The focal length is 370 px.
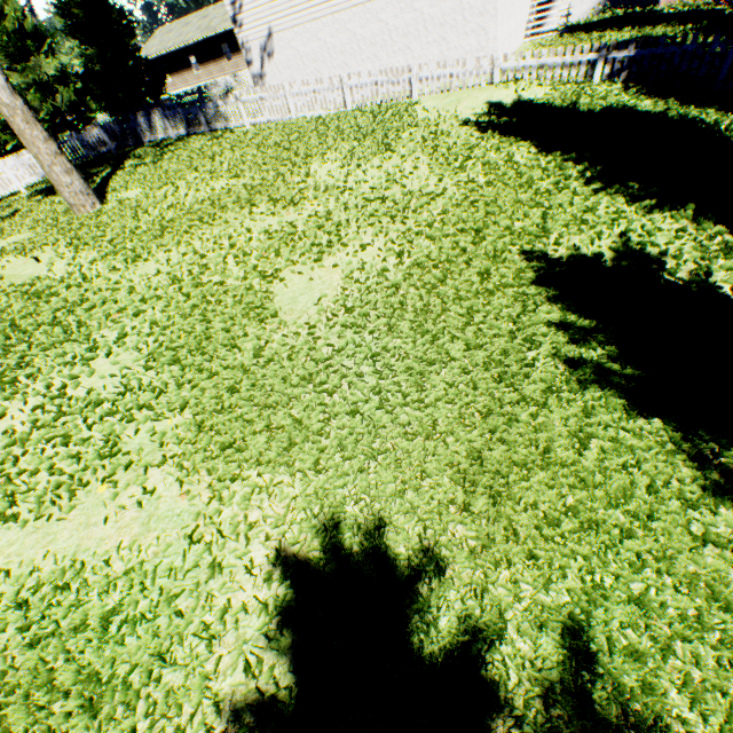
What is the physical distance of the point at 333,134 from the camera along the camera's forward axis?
10.9 m

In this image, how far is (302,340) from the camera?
14.6 ft

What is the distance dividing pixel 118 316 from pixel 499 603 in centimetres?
624

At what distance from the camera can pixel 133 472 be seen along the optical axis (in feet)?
11.8

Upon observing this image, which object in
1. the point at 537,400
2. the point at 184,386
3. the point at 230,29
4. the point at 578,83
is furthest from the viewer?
the point at 230,29

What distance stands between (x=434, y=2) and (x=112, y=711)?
56.7 feet

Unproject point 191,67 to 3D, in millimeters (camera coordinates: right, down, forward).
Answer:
(-19301, -33096, 40500)

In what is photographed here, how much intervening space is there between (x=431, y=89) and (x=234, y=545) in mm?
14058

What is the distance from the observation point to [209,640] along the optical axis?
2.55 meters

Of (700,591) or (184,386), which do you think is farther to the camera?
(184,386)

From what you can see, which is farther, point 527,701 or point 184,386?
point 184,386

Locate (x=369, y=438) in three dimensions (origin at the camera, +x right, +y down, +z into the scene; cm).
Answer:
(3, 67, 346)

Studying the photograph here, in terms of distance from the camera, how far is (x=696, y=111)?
804 cm

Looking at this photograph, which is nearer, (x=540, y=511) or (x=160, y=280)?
(x=540, y=511)

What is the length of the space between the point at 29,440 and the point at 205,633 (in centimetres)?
318

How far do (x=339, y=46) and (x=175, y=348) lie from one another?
14889 millimetres

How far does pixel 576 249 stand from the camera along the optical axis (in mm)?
5105

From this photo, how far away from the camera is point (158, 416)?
157 inches

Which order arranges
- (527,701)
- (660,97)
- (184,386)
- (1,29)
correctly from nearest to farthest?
(527,701)
(184,386)
(660,97)
(1,29)

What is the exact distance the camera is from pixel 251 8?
14.0 metres

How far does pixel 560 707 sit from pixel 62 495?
4.39 meters

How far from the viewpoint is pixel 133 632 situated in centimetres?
266

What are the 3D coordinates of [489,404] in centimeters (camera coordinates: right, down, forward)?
(119, 37, 354)
